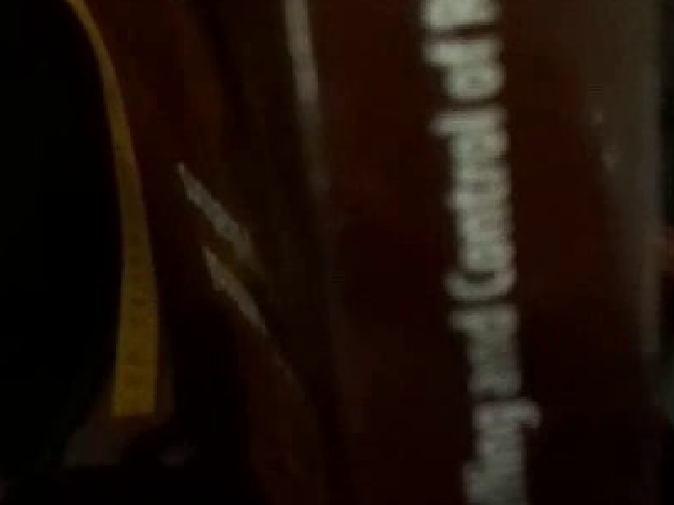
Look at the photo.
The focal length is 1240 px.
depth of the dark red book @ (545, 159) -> The dark red book @ (545, 159) appears at a camera distance of 9 cm.
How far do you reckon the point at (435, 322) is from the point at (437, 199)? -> As the crow flies, the point at (435, 322) to the point at (437, 199) is 1 cm.
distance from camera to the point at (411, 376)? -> Seen from the camera, the point at (411, 376) lies at a depth of 9 cm.
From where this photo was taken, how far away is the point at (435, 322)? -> The z-distance from the camera to the point at (435, 322) is 9 cm.
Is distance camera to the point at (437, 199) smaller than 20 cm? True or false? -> true
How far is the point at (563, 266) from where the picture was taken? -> The distance from the camera to the point at (563, 266) is 9 cm.
